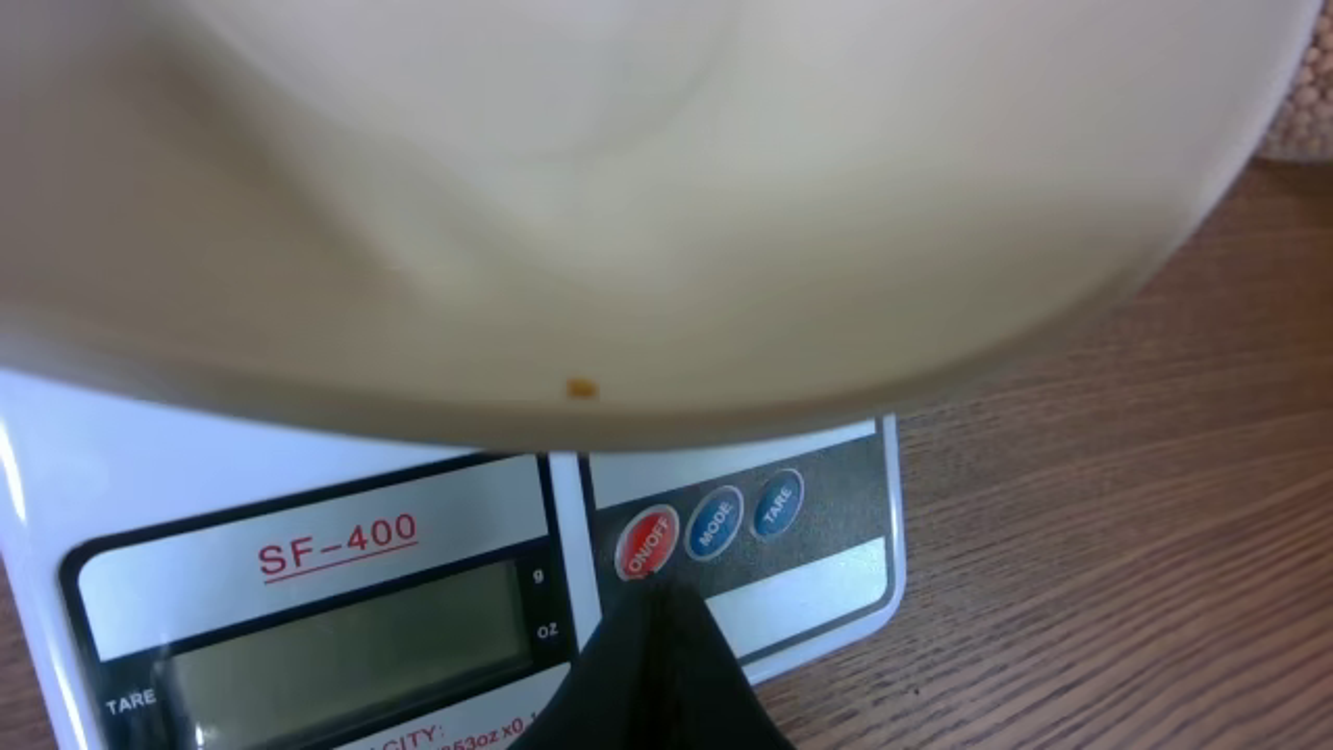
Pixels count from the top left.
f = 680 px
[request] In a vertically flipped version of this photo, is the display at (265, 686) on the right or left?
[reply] left
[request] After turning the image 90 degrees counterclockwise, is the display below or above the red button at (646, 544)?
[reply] below
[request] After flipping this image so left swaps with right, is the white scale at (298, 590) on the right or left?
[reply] right
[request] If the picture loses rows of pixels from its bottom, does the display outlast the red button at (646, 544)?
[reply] no
